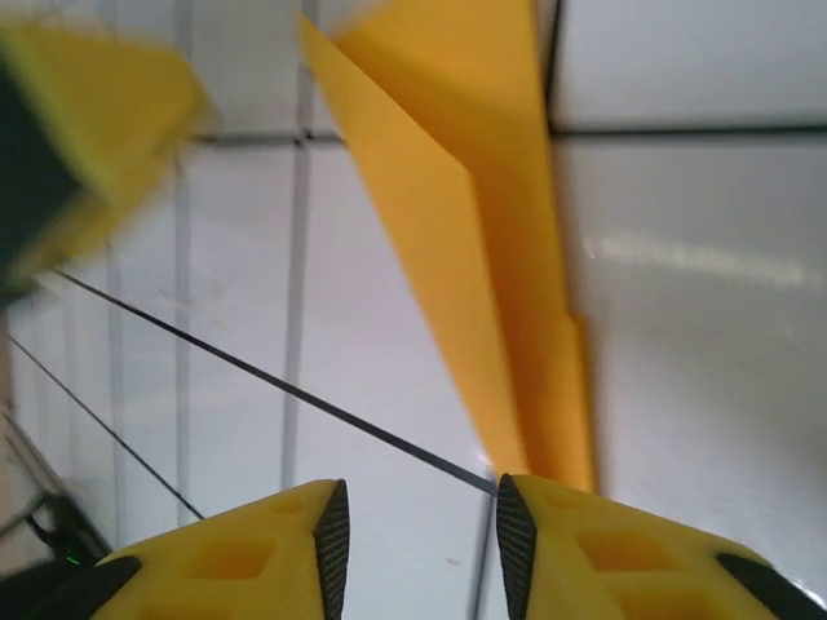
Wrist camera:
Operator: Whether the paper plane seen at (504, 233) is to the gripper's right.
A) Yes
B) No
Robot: A
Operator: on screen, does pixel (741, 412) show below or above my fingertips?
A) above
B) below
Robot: A
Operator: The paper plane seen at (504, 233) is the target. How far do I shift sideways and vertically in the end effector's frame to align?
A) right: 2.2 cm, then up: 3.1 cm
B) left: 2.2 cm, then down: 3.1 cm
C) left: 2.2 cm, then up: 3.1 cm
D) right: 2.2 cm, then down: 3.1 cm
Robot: A
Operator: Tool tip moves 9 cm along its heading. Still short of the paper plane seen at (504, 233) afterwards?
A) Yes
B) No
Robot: B
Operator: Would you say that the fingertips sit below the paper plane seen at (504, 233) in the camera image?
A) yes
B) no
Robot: A
